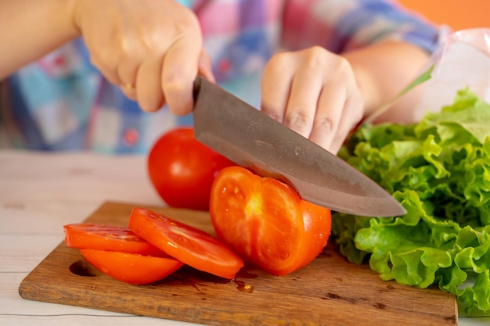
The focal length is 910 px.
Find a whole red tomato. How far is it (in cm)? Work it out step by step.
Position in the image: (184, 169)
Edge pixels: (168, 131), (200, 209)
Size in the image = sqrt((200 - 168)^2 + (209 - 131)^2) = 84 px
Physical size: about 7.1 cm
Distance = focal length * physical size / size in the image = 910 * 7.1 / 84 = 76.9 cm
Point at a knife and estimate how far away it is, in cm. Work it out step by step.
Position in the image: (284, 155)
Edge pixels: (195, 105), (403, 214)
Size in the image = sqrt((403 - 195)^2 + (214 - 105)^2) = 235 px
Physical size: about 16.4 cm
Distance = focal length * physical size / size in the image = 910 * 16.4 / 235 = 63.5 cm
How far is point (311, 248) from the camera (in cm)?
63.1
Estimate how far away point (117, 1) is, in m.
0.712
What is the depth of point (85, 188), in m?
0.832
